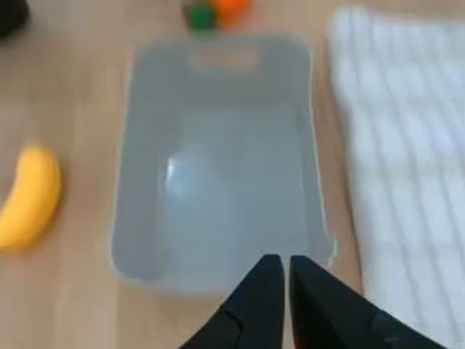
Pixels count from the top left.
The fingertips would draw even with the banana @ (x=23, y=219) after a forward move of 8.2 in.
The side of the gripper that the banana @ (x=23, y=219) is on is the left.
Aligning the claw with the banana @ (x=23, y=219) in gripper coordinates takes 7.2 in to the left and 2.7 in down.
